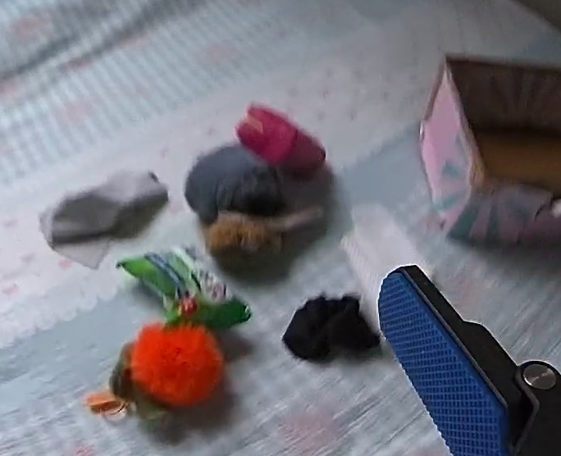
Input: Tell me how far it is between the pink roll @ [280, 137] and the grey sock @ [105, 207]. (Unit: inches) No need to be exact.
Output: 7 inches.
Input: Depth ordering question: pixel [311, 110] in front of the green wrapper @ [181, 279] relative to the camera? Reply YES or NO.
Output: NO.
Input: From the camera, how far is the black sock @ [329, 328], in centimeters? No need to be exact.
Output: 44 centimeters.
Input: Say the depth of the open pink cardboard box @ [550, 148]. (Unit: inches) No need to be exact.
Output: 24 inches.
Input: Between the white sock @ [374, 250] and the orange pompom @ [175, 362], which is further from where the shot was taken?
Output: The white sock.
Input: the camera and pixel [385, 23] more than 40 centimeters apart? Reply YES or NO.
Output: YES.
